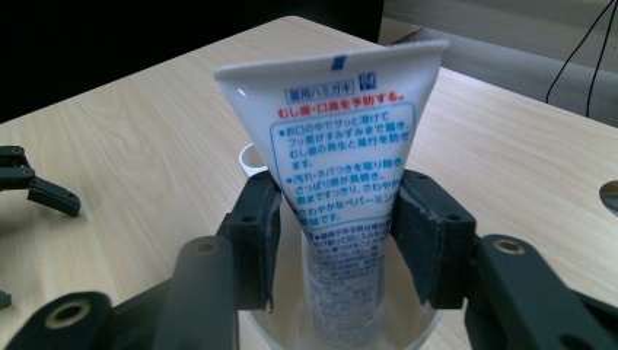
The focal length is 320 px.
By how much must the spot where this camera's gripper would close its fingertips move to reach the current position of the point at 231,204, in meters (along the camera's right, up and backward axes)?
(-0.074, -0.019, -0.156)

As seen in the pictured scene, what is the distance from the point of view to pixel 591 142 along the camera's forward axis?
0.273m

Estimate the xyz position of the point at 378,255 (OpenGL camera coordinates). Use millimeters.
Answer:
(21, -25, -97)

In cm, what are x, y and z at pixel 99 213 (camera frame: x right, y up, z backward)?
(-18.6, -3.5, -28.0)

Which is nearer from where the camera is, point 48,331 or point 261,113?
point 48,331

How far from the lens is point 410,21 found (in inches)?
58.43

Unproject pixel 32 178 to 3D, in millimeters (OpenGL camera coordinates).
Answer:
(-227, -3, -259)

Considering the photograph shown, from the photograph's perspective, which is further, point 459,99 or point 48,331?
point 459,99

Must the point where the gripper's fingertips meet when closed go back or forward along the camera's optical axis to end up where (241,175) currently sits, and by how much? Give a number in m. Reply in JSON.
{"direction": "forward", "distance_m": 0.180}

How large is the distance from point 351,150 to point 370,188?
0.012 m

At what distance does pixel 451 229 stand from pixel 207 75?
439 mm

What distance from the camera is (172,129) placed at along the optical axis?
0.361 meters

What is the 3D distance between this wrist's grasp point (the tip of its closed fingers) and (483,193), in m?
0.187

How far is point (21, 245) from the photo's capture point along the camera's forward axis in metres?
0.265

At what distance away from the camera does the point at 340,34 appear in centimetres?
49.6

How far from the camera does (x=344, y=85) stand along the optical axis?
0.076 meters

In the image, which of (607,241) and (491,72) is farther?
(491,72)

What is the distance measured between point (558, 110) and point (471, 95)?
80 mm

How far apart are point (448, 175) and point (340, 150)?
213 mm

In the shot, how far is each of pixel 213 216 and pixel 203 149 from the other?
9.4cm

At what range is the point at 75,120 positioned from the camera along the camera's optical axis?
1.314 feet

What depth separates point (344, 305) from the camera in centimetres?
10.6

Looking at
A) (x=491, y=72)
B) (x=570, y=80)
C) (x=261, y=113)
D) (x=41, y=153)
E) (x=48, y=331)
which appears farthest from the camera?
(x=491, y=72)

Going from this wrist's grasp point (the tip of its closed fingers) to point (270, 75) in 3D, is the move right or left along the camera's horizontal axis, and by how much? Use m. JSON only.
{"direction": "left", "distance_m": 0.018}

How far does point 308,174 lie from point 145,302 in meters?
0.046

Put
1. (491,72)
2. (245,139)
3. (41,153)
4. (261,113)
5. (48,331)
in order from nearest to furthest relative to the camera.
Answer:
(48,331), (261,113), (245,139), (41,153), (491,72)

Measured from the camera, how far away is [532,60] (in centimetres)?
148.6
